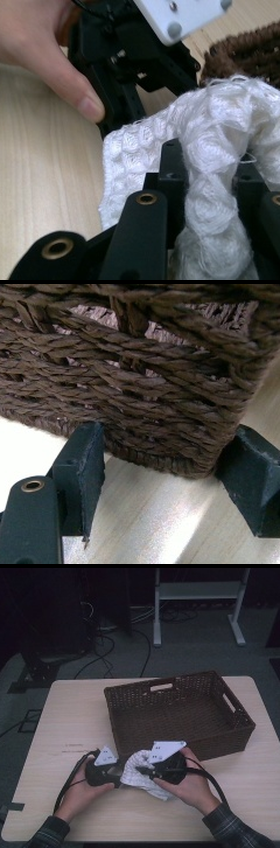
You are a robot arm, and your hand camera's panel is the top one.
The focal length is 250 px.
Given the spot at [194, 83] and the cloth near [231, 122], return the one farther from the camera.
A. the spot at [194, 83]
B. the cloth near [231, 122]
Answer: A
Is the spot at [11, 33] nearer the camera than the spot at [173, 88], or is it the reverse?
A. the spot at [11, 33]
B. the spot at [173, 88]
Answer: A
distance from camera to the spot at [109, 167]?
A. 12.4 centimeters
B. 6.3 centimeters
Answer: A
Out of the spot at [122, 11] and the spot at [223, 159], which is closer in?
A. the spot at [122, 11]
B. the spot at [223, 159]
Answer: B
What's the distance to the spot at [128, 189] from the camera position?
A. 11.1 centimeters
B. 19.2 centimeters
C. 6.4 centimeters
Answer: A
what is distance between the spot at [223, 159] and the spot at [109, 167]
A. 12.9 centimeters
B. 6.1 centimeters
Answer: B
Could you work out the distance between the cloth near [231, 122] and the spot at [173, 88]?
A. 19.8 centimeters
B. 30.5 centimeters
C. 12.9 centimeters
Answer: C
